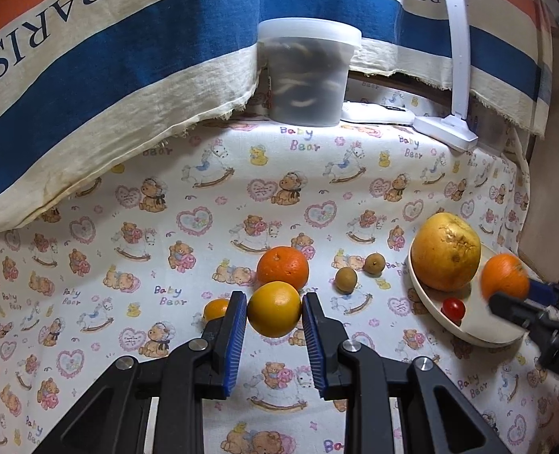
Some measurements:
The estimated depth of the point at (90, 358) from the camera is 14.8 cm.
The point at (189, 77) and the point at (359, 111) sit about 19.6 cm from each other.
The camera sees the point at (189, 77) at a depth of 13.8 cm.
